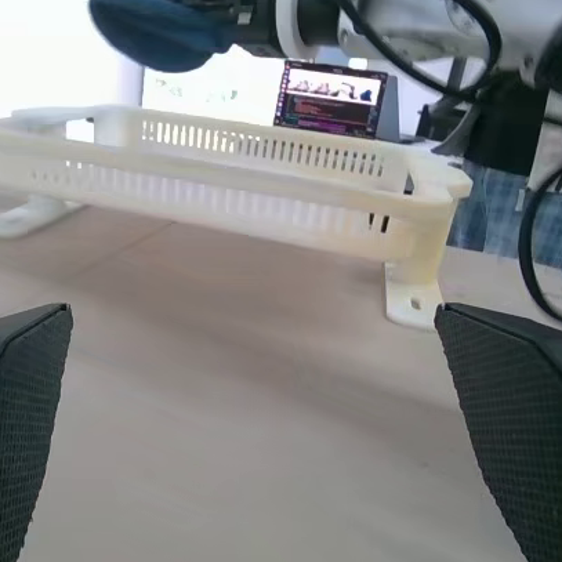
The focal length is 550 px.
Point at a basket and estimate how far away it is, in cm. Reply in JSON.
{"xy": [234, 176], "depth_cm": 34.9}
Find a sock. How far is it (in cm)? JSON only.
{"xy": [163, 10], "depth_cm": 28.8}
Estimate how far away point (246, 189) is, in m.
0.35
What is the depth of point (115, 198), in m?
0.40
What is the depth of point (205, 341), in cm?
35.2
